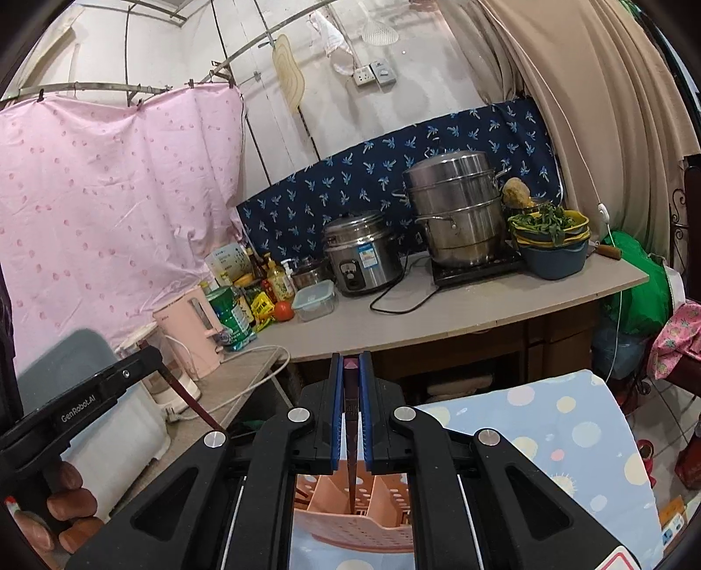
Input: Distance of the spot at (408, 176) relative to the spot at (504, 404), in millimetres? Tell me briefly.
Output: distance from the spot at (504, 404) to the spot at (408, 176) is roughly 640 mm
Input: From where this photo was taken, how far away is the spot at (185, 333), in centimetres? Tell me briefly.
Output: The spot at (185, 333) is at a depth of 66.3 cm.
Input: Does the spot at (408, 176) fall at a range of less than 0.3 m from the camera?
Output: no
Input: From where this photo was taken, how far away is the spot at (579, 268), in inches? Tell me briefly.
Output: The estimated depth of the spot at (579, 268) from the camera is 21.4 in.
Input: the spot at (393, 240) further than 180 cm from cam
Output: no
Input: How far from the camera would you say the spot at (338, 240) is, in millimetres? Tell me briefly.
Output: The camera is separated from the spot at (338, 240) by 893 mm.
